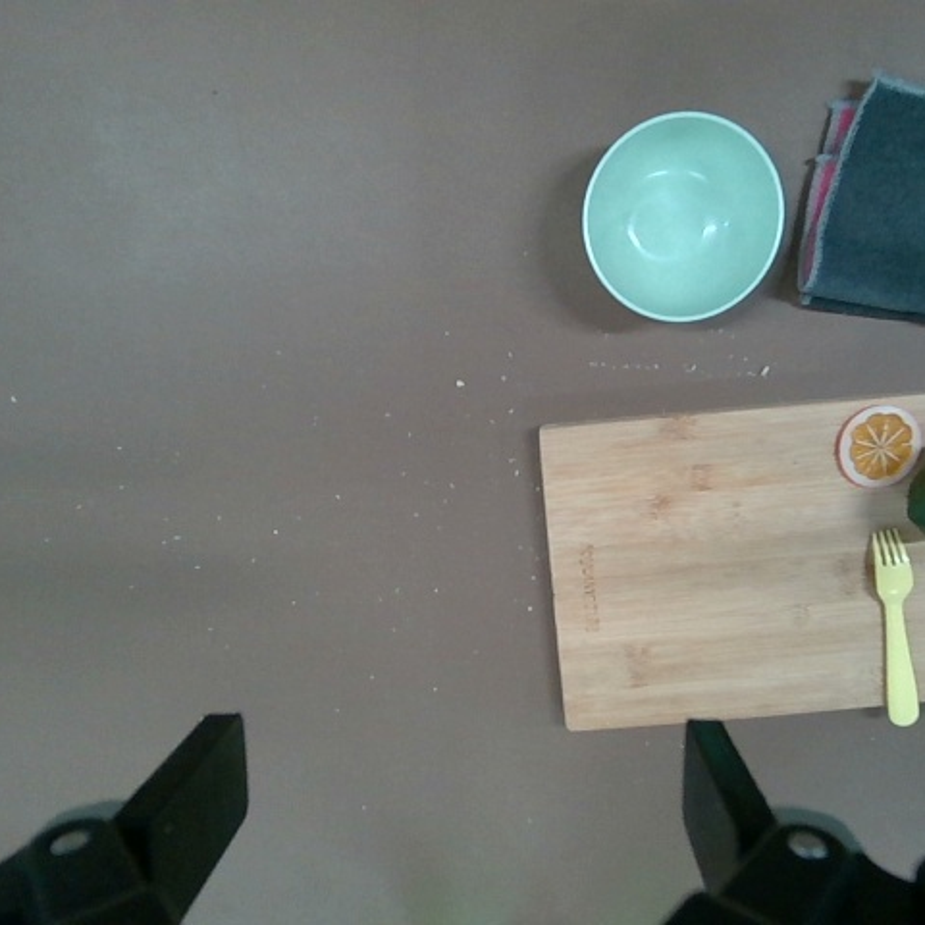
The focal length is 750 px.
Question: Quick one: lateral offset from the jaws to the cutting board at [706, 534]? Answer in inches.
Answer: 5.7 in right to line up with the cutting board at [706, 534].

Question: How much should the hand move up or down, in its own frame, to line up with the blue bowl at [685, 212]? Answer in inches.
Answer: The up/down move of the end effector in its own frame that lines it up with the blue bowl at [685, 212] is 7.3 in up.

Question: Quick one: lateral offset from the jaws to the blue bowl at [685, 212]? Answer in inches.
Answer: 4.7 in right to line up with the blue bowl at [685, 212].

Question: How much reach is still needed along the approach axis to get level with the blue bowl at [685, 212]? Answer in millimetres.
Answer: Roughly 338 mm.

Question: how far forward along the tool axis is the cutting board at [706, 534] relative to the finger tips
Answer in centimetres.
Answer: I'd say 36.3 cm.

